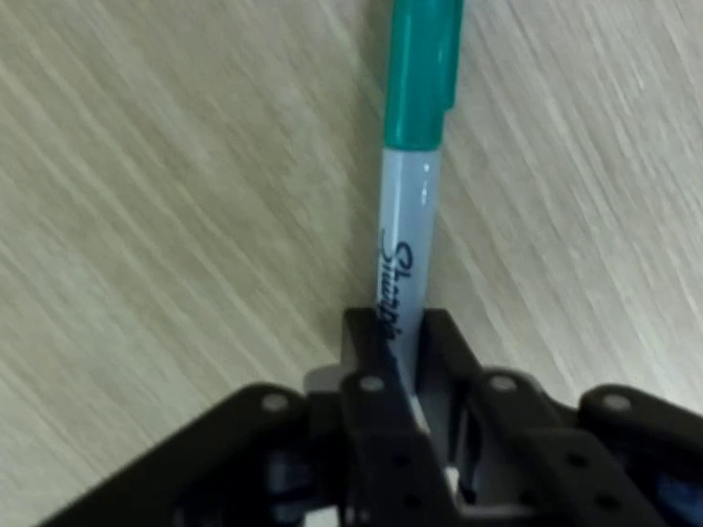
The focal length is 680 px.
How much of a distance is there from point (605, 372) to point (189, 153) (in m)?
0.127

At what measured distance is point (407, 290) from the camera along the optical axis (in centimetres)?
16.3

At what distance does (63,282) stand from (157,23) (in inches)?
2.49

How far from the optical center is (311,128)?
0.157 meters

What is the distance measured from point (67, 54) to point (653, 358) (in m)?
0.169

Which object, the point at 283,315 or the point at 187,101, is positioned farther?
the point at 283,315

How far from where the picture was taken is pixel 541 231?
179 mm

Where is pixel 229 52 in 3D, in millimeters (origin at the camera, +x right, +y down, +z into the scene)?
(-27, -46, 148)

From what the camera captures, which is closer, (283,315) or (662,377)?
(283,315)

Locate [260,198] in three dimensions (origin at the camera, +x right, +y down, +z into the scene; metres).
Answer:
(-0.021, -0.015, 0.160)

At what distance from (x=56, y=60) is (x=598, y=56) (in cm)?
12.1

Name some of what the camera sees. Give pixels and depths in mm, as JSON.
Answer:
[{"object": "green pen", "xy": [412, 165], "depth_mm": 152}]

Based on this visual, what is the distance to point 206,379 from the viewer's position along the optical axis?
0.173 m

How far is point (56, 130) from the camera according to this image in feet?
0.475

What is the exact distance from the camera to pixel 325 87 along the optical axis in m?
0.155

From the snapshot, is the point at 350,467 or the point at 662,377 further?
the point at 662,377

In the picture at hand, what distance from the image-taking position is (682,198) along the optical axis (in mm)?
183

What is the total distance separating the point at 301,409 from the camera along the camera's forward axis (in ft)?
0.393
